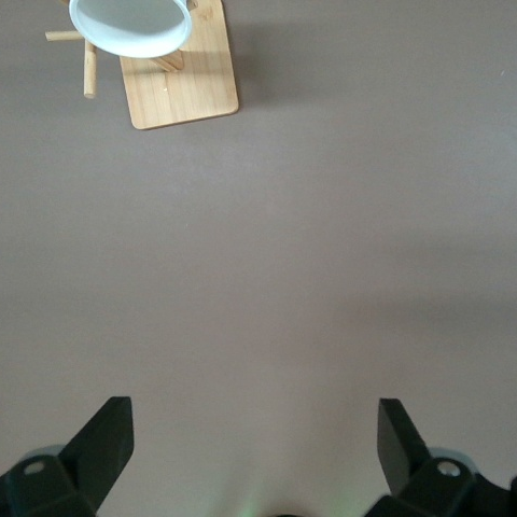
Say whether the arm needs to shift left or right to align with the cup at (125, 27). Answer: left
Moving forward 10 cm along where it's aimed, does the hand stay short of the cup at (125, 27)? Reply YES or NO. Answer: YES
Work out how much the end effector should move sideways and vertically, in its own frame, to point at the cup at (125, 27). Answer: 13.2 cm left, 25.7 cm up
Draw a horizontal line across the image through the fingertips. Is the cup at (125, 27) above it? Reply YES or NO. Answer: YES
